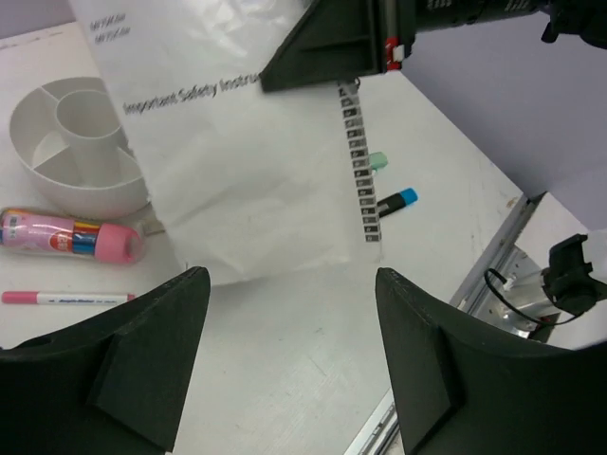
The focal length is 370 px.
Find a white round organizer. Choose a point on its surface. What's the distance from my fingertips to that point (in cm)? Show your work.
Where the fingertips would meet: pixel (291, 273), depth ≈ 14.9 cm
White round organizer: pixel (68, 137), depth ≈ 35.8 cm
Forward = object depth − fingertip depth = 35.8 − 14.9 = 20.9 cm
Right of the fingertips ≈ -22.6 cm
Down from the fingertips ≈ -10.9 cm
Distance = √(forward² + right² + down²) = √(20.9² + (-22.6)² + (-10.9)²) = 32.7 cm
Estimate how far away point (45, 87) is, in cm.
39.0
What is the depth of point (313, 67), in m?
0.250
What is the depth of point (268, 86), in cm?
25.4
